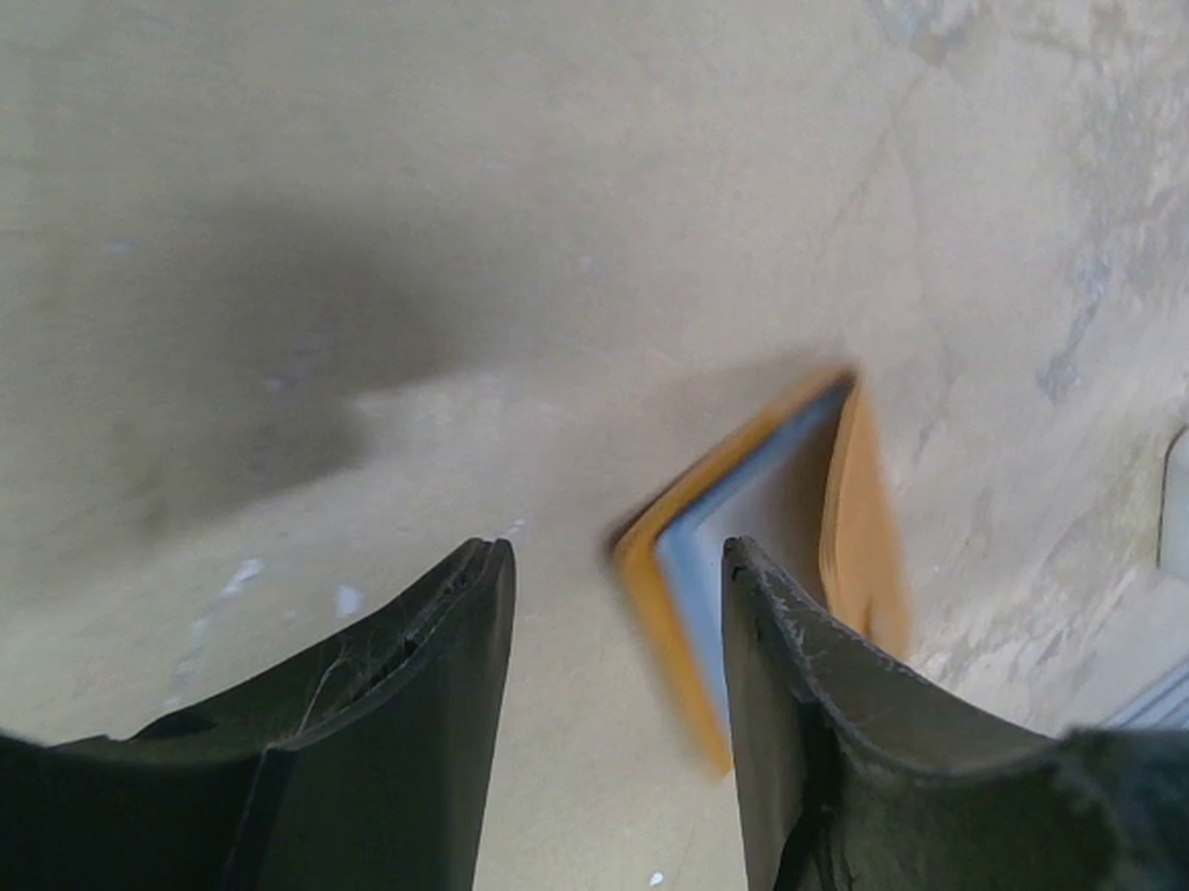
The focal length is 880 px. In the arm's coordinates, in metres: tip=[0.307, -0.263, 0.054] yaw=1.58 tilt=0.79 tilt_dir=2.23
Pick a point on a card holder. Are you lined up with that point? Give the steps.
Card holder: pixel (863, 526)
Spot straight below the gripper: (488, 467)
Error right in the picture ~ 0.121 m
Error up in the picture ~ -0.055 m
Picture right, in the arm's axes = (cos(yaw), sin(yaw)) = (cos(1.58), sin(1.58)) = (-0.009, 1.000)
Picture up, in the arm's axes = (-sin(yaw), cos(yaw)) = (-1.000, -0.009)
Move = error right * picture right + error up * picture up = 0.121 * (-0.009, 1.000) + (-0.055) * (-1.000, -0.009) = (0.054, 0.121) m
Target = tip + move = (0.307, -0.263) + (0.054, 0.121) = (0.361, -0.142) m
Distance to move = sqrt(0.054**2 + 0.121**2) = 0.133 m
Lined up (within 0.02 m)? 0.133 >= 0.02, so no
